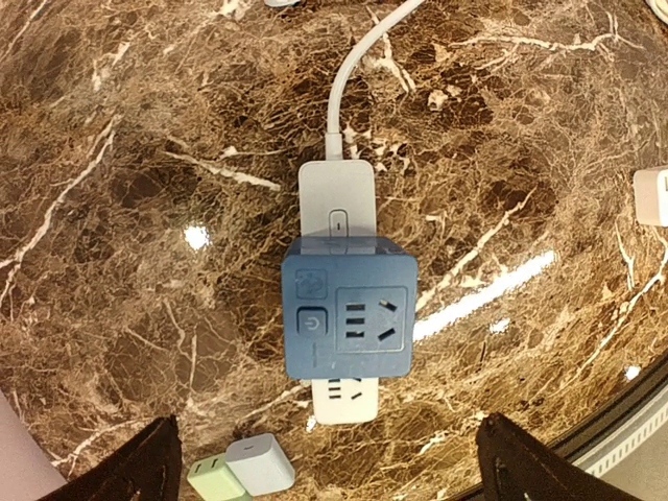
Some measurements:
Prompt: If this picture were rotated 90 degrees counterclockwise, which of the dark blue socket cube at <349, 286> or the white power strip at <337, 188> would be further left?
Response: the white power strip

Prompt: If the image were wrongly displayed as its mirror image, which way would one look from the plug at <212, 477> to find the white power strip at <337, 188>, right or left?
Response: left

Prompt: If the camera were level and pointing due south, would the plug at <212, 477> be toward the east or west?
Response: east

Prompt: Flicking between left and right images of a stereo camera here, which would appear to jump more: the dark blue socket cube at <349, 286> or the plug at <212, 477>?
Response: the dark blue socket cube

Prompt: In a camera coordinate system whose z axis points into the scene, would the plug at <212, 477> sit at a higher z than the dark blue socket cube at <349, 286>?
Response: yes

